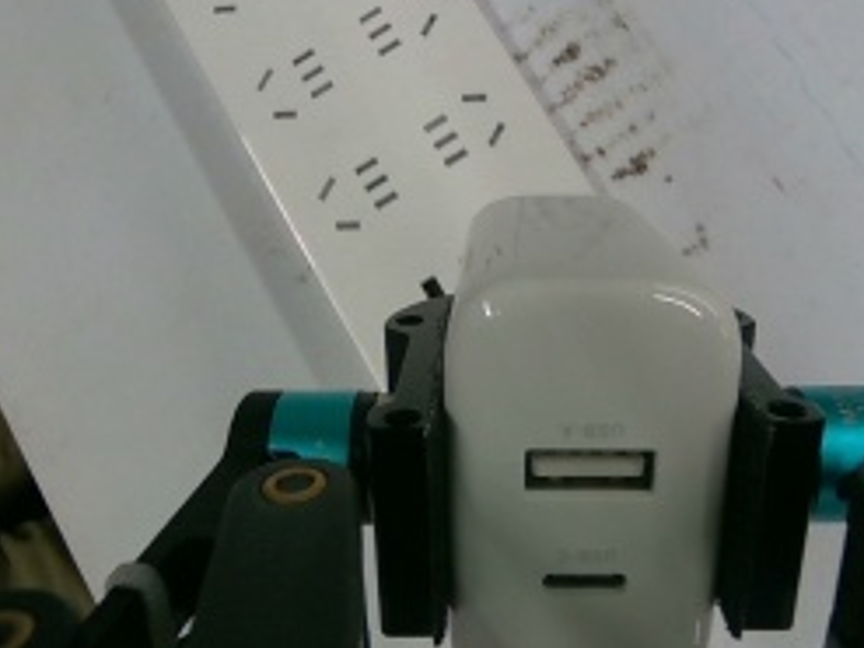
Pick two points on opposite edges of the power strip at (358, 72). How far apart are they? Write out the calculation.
Real size ≈ 8.5 cm
Edge pixels: (243, 137), (478, 5)
Apparent size = √((478 − 243)² + (137 − 5)²) = 270 px
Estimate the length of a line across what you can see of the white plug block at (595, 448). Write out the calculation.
Real size ≈ 2.9 cm
Edge pixels: (452, 448), (725, 448)
Apparent size = 725 − 452 = 273 px
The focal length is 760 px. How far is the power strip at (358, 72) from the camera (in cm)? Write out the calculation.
Depth = focal length × real size / apparent size = 760 × 8.5 / 270 = 23.9 cm
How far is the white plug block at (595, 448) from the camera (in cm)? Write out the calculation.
Depth = focal length × real size / apparent size = 760 × 2.9 / 273 = 8.1 cm
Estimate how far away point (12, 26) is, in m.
0.287
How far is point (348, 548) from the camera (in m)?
0.063
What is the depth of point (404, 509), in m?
0.079
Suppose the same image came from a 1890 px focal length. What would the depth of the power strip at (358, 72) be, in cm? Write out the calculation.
Depth = focal length × real size / apparent size = 1890 × 8.5 / 270 = 59.5 cm
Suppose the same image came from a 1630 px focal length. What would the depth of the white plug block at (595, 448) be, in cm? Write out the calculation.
Depth = focal length × real size / apparent size = 1630 × 2.9 / 273 = 17.3 cm
